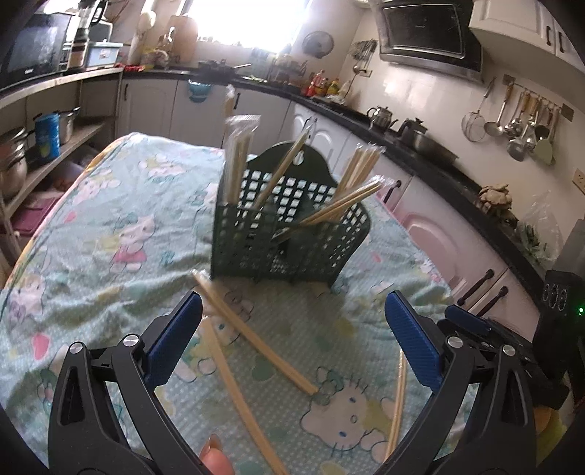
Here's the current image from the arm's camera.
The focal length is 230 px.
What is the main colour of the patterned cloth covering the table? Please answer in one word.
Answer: Blue
Next: depth of the surface at (399,87) minus depth of the surface at (130,156). Answer in cm.
Answer: 80.1 centimetres
How far does the cloth @ (109,219) lie from the point of view of this shot? Answer in cm.
Answer: 26.0 centimetres
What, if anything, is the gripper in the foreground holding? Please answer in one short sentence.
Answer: The gripper does not appear to be holding anything.
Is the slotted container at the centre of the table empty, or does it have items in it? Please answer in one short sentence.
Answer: The container has several long, thin items in it.
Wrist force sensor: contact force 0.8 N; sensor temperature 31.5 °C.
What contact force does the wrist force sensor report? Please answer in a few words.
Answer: 0.8 N
